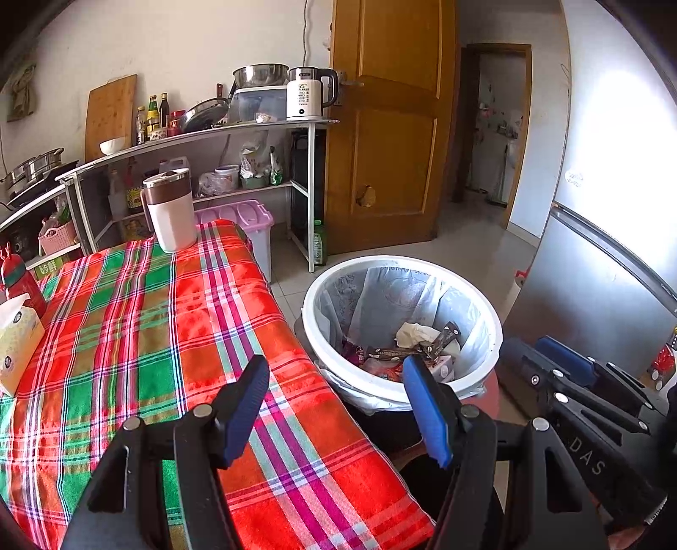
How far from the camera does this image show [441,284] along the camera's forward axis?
1.222 feet

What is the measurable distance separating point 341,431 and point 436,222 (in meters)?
1.69

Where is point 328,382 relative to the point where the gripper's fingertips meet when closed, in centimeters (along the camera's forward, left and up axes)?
(9.8, 0.6, -4.8)

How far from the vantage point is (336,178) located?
3.918 ft

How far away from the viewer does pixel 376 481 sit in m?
0.15

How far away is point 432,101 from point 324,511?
162.2cm

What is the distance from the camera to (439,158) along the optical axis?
4.318 feet

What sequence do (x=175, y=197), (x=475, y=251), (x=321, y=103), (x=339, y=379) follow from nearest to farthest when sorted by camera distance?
1. (x=339, y=379)
2. (x=175, y=197)
3. (x=321, y=103)
4. (x=475, y=251)

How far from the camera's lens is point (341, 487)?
0.467ft

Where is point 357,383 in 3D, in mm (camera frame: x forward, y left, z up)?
(217, -20, -81)

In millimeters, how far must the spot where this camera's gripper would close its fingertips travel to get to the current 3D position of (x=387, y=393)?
102

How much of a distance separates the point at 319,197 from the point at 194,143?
739 millimetres

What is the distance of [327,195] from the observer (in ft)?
4.04

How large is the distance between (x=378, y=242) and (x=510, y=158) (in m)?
2.87

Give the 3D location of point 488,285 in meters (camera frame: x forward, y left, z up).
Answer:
(1.293, -0.870, 0.030)

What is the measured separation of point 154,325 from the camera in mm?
250

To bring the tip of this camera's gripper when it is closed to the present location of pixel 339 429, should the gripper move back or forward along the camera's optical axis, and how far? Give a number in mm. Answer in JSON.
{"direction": "forward", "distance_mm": 51}

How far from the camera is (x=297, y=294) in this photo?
1150mm

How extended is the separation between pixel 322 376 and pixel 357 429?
0.06m

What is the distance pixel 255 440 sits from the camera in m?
0.17

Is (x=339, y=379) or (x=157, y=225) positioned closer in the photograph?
(x=339, y=379)

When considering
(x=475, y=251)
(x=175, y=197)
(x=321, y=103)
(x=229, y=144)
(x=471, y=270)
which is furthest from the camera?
(x=475, y=251)

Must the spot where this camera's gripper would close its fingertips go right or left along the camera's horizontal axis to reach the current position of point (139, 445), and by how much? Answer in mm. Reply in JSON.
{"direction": "left", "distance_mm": 56}

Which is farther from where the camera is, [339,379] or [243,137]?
[243,137]

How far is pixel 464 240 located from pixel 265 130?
1.53m

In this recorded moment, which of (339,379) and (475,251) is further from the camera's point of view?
(475,251)

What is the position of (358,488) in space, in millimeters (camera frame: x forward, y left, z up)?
(143, -16, -137)
